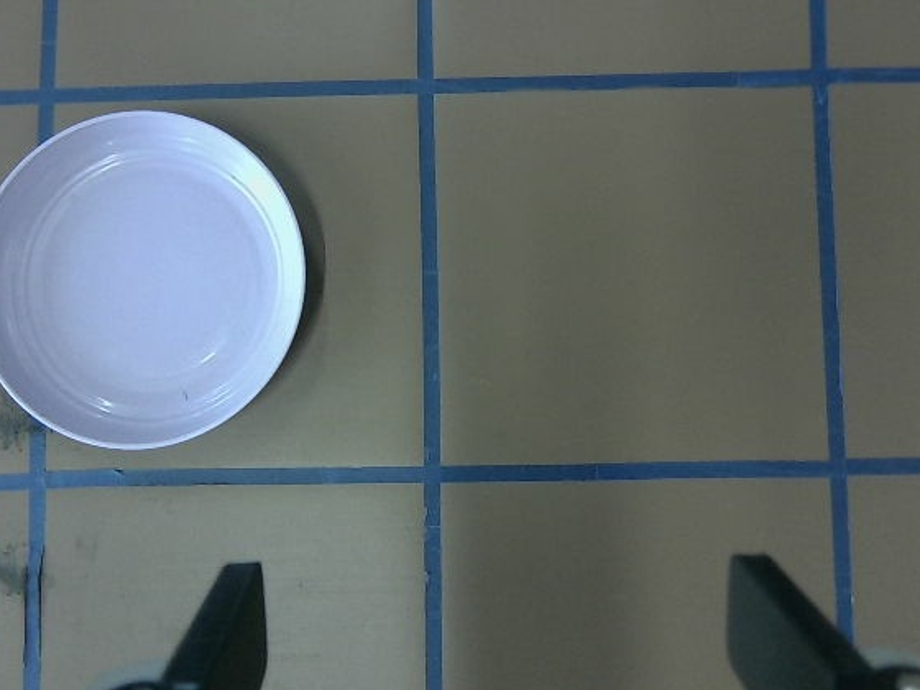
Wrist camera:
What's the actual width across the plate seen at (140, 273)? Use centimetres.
That'd be about 19.7 cm.

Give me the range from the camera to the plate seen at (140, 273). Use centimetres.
The plate seen at (140, 273) sits about 46.3 cm away.

